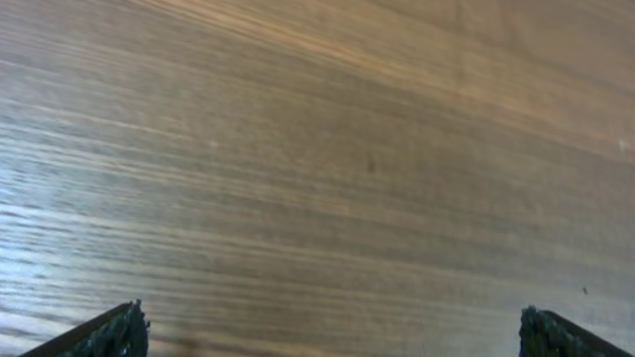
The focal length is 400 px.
depth at the surface at <225, 224> (centimeters): 14
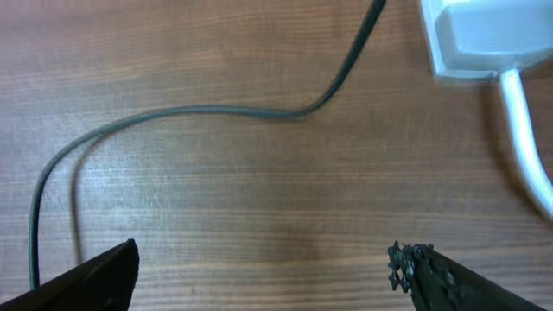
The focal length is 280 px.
depth at the surface at <367, 34> (centimeters): 17
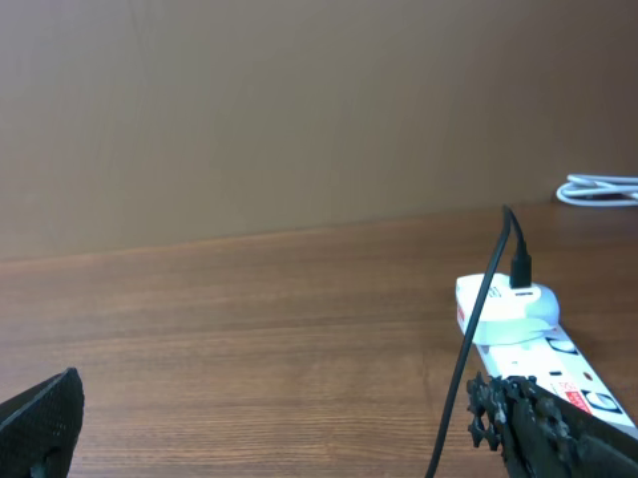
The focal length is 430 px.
depth at the surface at <162, 450> (centimeters): 31
